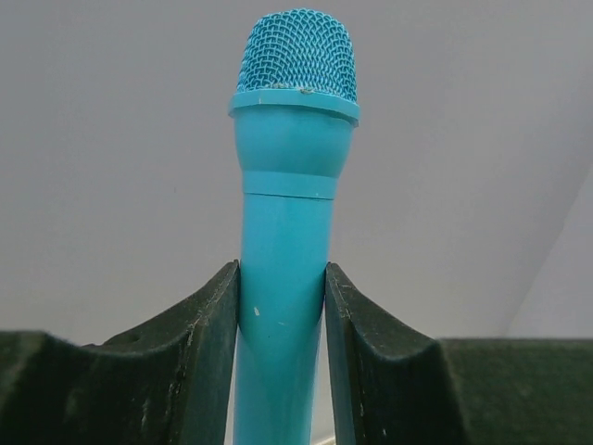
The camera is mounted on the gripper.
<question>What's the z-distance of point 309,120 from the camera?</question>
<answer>The camera is 11.9 cm from point 309,120.</answer>
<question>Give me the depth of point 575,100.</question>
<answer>Approximately 54.8 cm.</answer>
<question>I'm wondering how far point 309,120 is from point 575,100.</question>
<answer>I'd say 62.1 cm.</answer>
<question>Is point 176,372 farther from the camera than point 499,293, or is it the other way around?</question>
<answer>That would be point 499,293.</answer>
